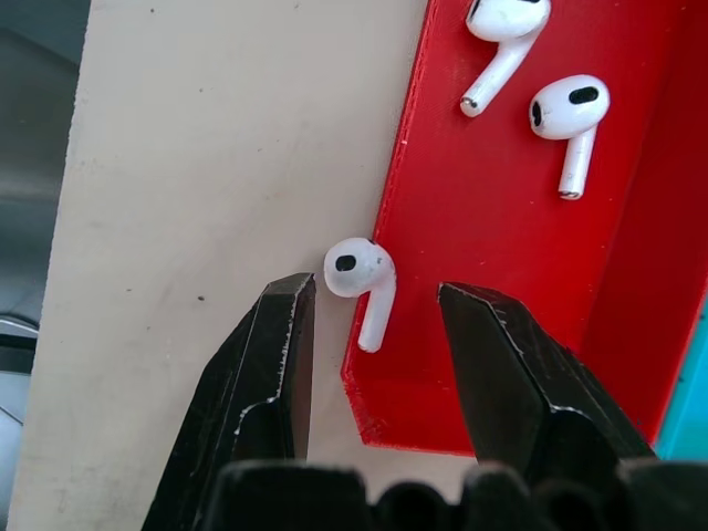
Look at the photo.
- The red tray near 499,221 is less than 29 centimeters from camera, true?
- Yes
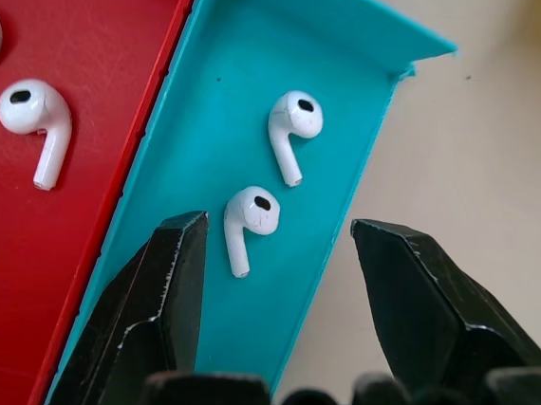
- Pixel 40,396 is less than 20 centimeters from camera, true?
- Yes
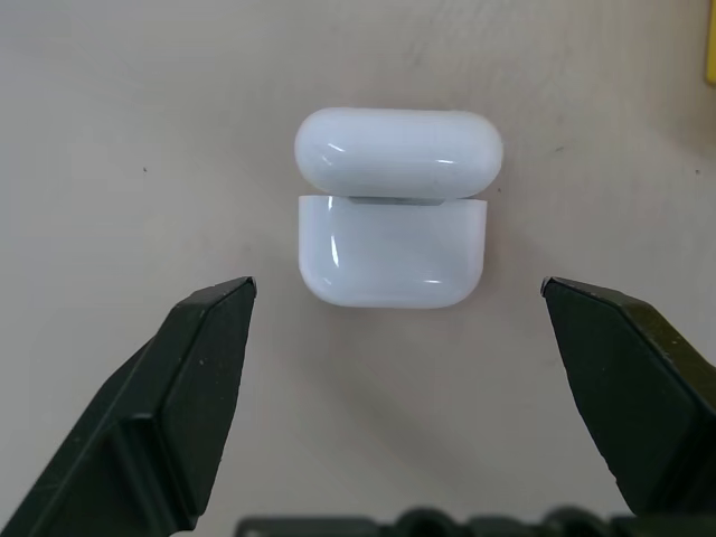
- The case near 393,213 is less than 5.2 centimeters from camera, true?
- No
